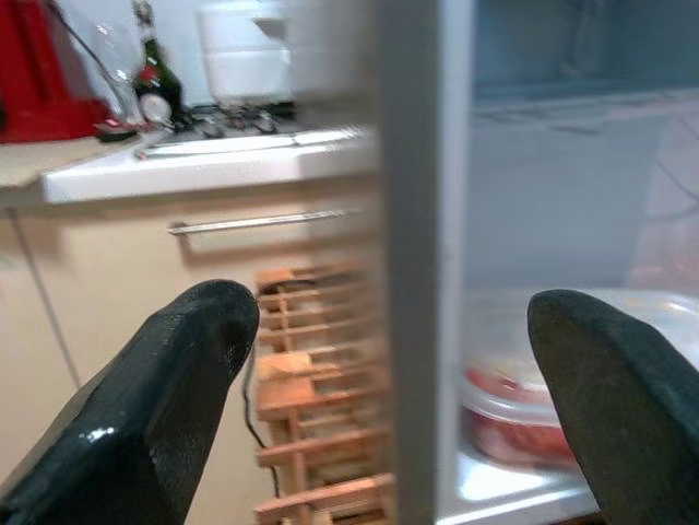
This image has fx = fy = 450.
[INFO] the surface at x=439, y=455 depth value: 23 centimetres.
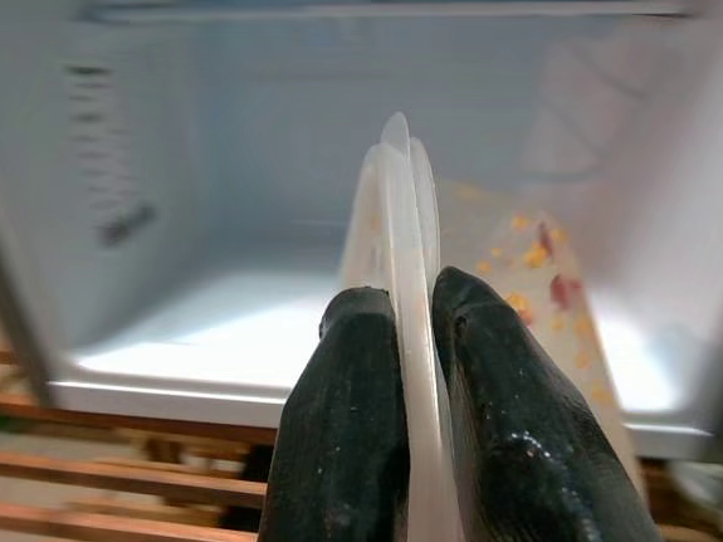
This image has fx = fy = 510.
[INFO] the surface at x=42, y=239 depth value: 28 centimetres.
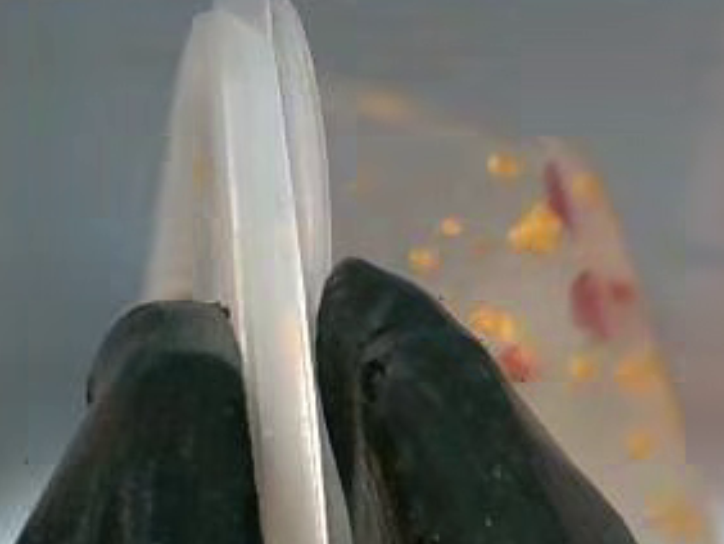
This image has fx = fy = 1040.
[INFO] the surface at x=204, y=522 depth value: 6 centimetres.
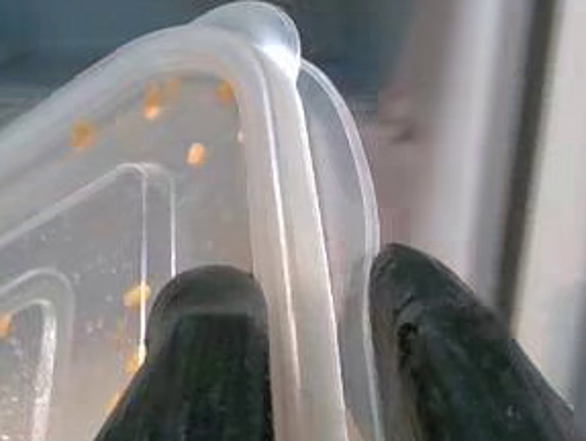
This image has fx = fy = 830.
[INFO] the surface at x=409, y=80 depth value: 44 centimetres.
